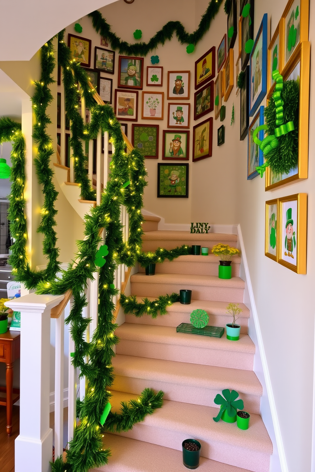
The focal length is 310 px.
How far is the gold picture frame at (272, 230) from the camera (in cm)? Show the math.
Endpoints: (271, 199), (271, 258)
Actual size ~ 30.1 cm
Size in the image = 258 - 199 = 59 px
Distance from the camera = focal length * actual size / size in the image = 310 * 30.1 / 59 = 158.2 cm
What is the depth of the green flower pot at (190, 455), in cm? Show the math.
Endpoints: (191, 438), (191, 469)
Actual size ~ 14.7 cm
Size in the image = 469 - 438 = 31 px
Distance from the camera = focal length * actual size / size in the image = 310 * 14.7 / 31 = 147.0 cm
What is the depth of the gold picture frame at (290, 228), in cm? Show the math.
Endpoints: (297, 193), (296, 273)
Actual size ~ 31.2 cm
Size in the image = sqrt((297 - 296)**2 + (273 - 193)**2) = 80 px
Distance from the camera = focal length * actual size / size in the image = 310 * 31.2 / 80 = 120.9 cm
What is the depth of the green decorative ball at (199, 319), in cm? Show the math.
Endpoints: (199, 308), (199, 328)
Actual size ~ 13.1 cm
Size in the image = 328 - 308 = 20 px
Distance from the camera = focal length * actual size / size in the image = 310 * 13.1 / 20 = 203.1 cm
